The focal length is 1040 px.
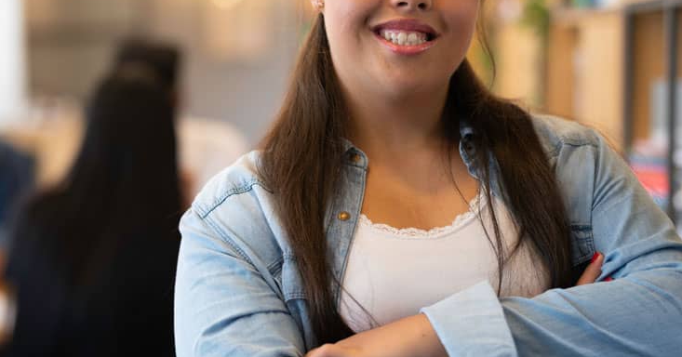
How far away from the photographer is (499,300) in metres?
1.14

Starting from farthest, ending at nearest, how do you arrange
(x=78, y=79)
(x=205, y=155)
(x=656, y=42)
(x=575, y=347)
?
(x=78, y=79)
(x=205, y=155)
(x=656, y=42)
(x=575, y=347)

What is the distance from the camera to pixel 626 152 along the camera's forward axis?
269cm

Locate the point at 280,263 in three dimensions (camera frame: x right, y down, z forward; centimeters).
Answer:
(-7, 10, 124)

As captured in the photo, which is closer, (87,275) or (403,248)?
(403,248)

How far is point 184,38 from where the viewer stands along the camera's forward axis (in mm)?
10599

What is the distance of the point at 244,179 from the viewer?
1.28m

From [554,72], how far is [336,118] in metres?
2.59

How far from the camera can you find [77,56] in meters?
10.2

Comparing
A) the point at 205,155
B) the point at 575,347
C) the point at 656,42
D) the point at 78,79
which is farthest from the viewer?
the point at 78,79

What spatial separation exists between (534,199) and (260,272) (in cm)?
34

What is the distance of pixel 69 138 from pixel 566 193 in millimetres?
4296

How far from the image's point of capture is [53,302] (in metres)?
2.30

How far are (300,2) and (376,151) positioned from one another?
0.41 metres

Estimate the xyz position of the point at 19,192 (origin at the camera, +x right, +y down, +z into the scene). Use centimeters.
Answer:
(-114, 5, 366)

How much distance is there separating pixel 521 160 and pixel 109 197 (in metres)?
1.27

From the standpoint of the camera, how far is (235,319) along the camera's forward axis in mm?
1172

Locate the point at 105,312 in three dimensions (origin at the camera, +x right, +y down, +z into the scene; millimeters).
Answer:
(-520, 297, 2287)

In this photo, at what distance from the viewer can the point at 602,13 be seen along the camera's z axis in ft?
9.70

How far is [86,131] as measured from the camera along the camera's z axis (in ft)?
7.76

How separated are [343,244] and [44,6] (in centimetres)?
944

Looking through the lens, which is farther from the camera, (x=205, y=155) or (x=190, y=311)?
(x=205, y=155)

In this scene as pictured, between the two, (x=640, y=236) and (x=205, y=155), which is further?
(x=205, y=155)
